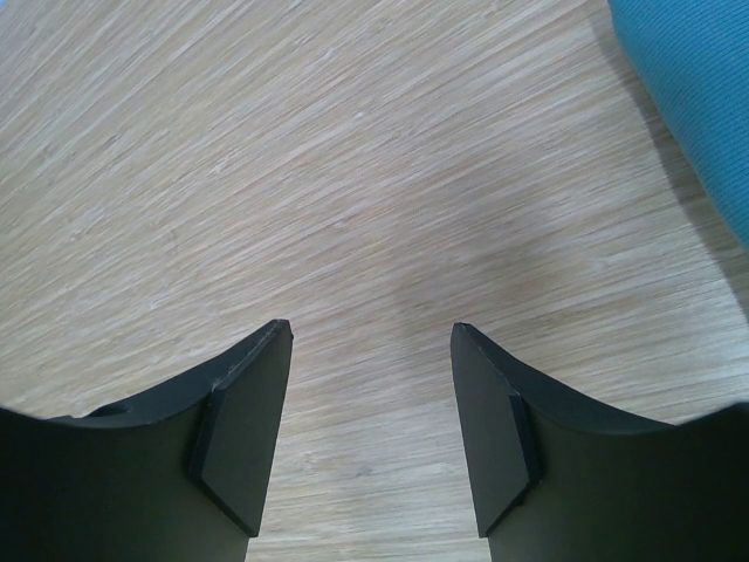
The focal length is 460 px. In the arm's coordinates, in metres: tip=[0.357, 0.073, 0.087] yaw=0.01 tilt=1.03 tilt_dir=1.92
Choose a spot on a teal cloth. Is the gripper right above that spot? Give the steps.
Teal cloth: pixel (685, 46)
Where the gripper would land: (446, 328)
Gap right in the image: about 0.094 m
Gap up in the image: about 0.092 m
Image right, in the arm's axes = (cos(yaw), sin(yaw)) = (cos(0.01), sin(0.01)) = (1.000, 0.010)
Image up, in the arm's axes = (-sin(yaw), cos(yaw)) = (-0.010, 1.000)
Move = gap right * image right + gap up * image up = 0.094 * (1.000, 0.010) + 0.092 * (-0.010, 1.000) = (0.093, 0.093) m
New position = tip + move = (0.357, 0.073) + (0.093, 0.093) = (0.450, 0.166) m
Distance to move = sqrt(0.093^2 + 0.093^2) = 0.132 m
Lined up (within 0.02 m)? 0.132 >= 0.02, so no
